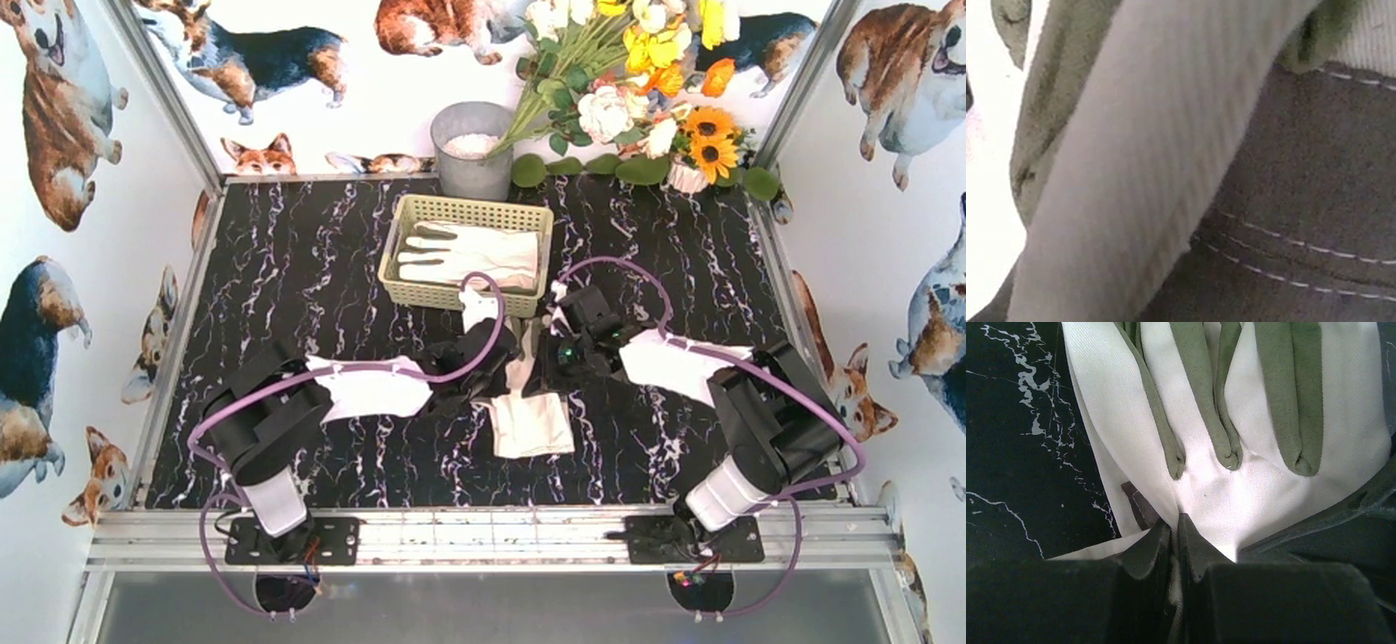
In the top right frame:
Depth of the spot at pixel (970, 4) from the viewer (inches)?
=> I'd say 4.7in.
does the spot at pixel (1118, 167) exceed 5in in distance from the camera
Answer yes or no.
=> no
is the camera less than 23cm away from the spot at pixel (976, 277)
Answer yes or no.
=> yes
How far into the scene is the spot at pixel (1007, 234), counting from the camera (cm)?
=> About 14.7cm from the camera.
